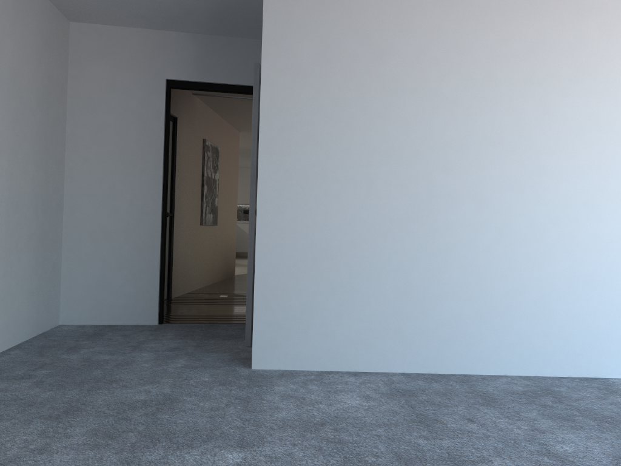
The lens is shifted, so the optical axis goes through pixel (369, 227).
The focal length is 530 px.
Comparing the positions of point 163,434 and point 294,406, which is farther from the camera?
point 294,406

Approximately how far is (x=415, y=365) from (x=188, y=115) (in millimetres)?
4691

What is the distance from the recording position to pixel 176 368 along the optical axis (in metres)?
3.17

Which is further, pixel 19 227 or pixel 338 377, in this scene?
pixel 19 227

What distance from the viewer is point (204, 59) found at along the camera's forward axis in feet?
15.1

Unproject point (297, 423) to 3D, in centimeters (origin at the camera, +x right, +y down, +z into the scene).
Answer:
(-32, 86, 235)

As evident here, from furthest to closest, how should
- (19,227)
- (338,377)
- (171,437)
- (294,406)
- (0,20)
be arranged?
(19,227), (0,20), (338,377), (294,406), (171,437)

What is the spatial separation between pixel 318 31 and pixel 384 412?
87.2 inches

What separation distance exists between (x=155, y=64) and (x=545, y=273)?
11.7 ft

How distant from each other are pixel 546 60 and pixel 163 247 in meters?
3.34

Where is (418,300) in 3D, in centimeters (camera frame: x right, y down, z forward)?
(30, 44, 325)

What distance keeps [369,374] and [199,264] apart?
4.64 metres

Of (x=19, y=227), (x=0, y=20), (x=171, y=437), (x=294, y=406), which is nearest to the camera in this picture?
(x=171, y=437)

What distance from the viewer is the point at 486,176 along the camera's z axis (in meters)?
3.26

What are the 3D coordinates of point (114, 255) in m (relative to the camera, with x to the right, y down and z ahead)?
(-2.13, 0.23, 4.47)

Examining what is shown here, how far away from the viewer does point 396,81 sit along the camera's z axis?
3.25m

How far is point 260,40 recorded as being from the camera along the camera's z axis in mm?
4681

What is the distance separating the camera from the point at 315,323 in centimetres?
323

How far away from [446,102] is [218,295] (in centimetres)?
432

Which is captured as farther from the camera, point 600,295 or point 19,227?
point 19,227

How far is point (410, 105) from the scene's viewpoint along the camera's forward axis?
10.7ft

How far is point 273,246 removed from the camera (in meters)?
3.22

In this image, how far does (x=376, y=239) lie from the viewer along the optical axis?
10.6ft
